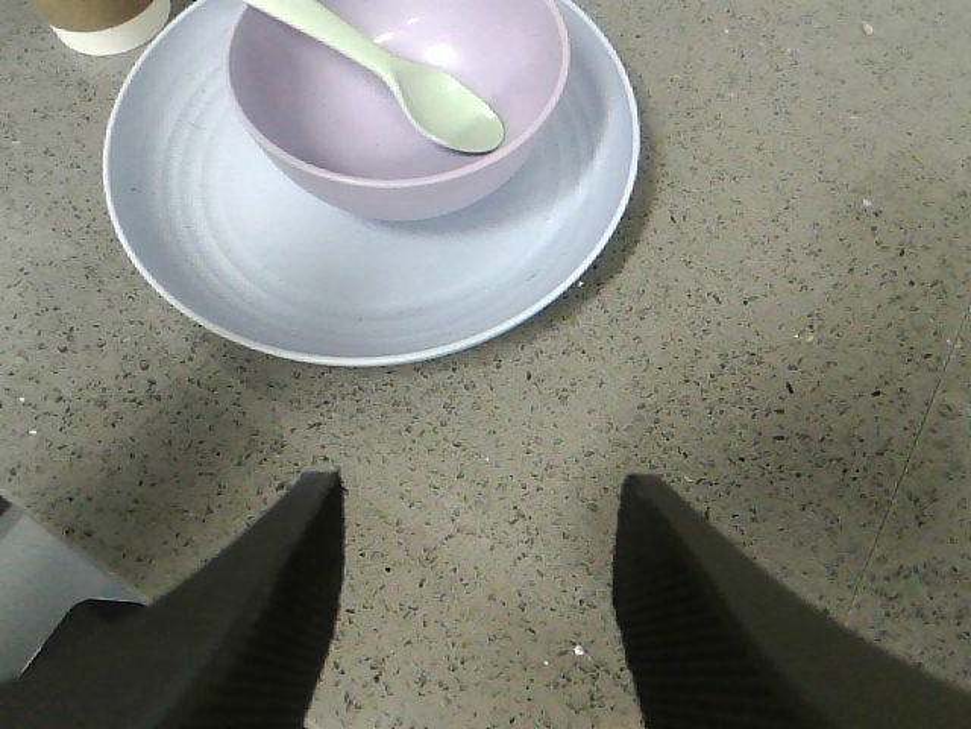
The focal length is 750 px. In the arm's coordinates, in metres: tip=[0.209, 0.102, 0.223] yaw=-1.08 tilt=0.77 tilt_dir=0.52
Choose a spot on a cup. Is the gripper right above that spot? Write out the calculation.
Cup: pixel (93, 26)
Spot straight below the gripper: (482, 599)
Error right in the image ~ -0.192 m
Error up in the image ~ 0.262 m
Image right, in the arm's axes = (cos(yaw), sin(yaw)) = (cos(-1.08), sin(-1.08)) = (0.471, -0.882)
Image up, in the arm's axes = (-sin(yaw), cos(yaw)) = (0.882, 0.471)
Move = error right * image right + error up * image up = -0.192 * (0.471, -0.882) + 0.262 * (0.882, 0.471) = (0.141, 0.293) m
Goal = tip + move = (0.209, 0.102) + (0.141, 0.293) = (0.350, 0.395) m
Distance to move = sqrt(0.141**2 + 0.293**2) = 0.325 m
Lined up (within 0.02 m)? 0.325 >= 0.02, so no
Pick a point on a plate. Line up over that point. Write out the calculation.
Plate: pixel (292, 277)
Spot straight below the gripper: (482, 599)
Error right in the image ~ -0.078 m
Error up in the image ~ 0.121 m
Image right, in the arm's axes = (cos(yaw), sin(yaw)) = (cos(-1.08), sin(-1.08)) = (0.471, -0.882)
Image up, in the arm's axes = (-sin(yaw), cos(yaw)) = (0.882, 0.471)
Move = error right * image right + error up * image up = -0.078 * (0.471, -0.882) + 0.121 * (0.882, 0.471) = (0.070, 0.126) m
Goal = tip + move = (0.209, 0.102) + (0.070, 0.126) = (0.279, 0.228) m
Distance to move = sqrt(0.070**2 + 0.126**2) = 0.144 m
Already lined up (within 0.02 m)? 0.144 >= 0.02, so no
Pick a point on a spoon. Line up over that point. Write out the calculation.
Spoon: pixel (440, 107)
Spot straight below the gripper: (482, 599)
Error right in the image ~ -0.022 m
Error up in the image ~ 0.208 m
Image right, in the arm's axes = (cos(yaw), sin(yaw)) = (cos(-1.08), sin(-1.08)) = (0.471, -0.882)
Image up, in the arm's axes = (-sin(yaw), cos(yaw)) = (0.882, 0.471)
Move = error right * image right + error up * image up = -0.022 * (0.471, -0.882) + 0.208 * (0.882, 0.471) = (0.173, 0.117) m
Goal = tip + move = (0.209, 0.102) + (0.173, 0.117) = (0.382, 0.219) m
Distance to move = sqrt(0.173**2 + 0.117**2) = 0.209 m
Already lined up (within 0.02 m)? 0.209 >= 0.02, so no
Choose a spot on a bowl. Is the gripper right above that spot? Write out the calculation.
Bowl: pixel (322, 117)
Spot straight below the gripper: (482, 599)
Error right in the image ~ -0.073 m
Error up in the image ~ 0.198 m
Image right, in the arm's axes = (cos(yaw), sin(yaw)) = (cos(-1.08), sin(-1.08)) = (0.471, -0.882)
Image up, in the arm's axes = (-sin(yaw), cos(yaw)) = (0.882, 0.471)
Move = error right * image right + error up * image up = -0.073 * (0.471, -0.882) + 0.198 * (0.882, 0.471) = (0.140, 0.158) m
Goal = tip + move = (0.209, 0.102) + (0.140, 0.158) = (0.349, 0.260) m
Distance to move = sqrt(0.140**2 + 0.158**2) = 0.211 m
Lined up (within 0.02 m)? 0.211 >= 0.02, so no
